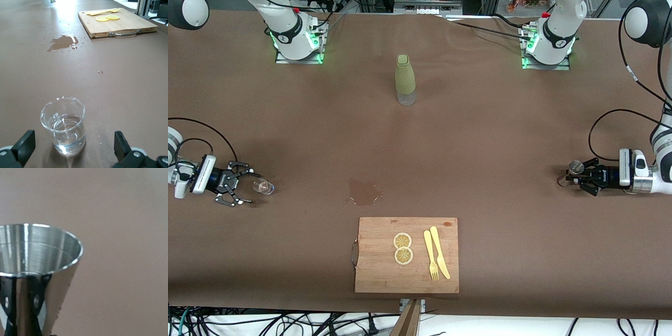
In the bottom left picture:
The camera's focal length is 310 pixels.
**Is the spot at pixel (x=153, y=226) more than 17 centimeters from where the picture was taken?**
Yep

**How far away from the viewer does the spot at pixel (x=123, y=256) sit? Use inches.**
13.3 inches

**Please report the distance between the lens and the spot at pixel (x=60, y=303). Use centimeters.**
12.9 centimeters

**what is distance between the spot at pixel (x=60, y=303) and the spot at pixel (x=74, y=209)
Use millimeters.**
328 millimeters

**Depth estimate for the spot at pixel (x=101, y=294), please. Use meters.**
0.286 meters

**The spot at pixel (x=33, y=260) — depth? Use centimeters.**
14.7 centimeters

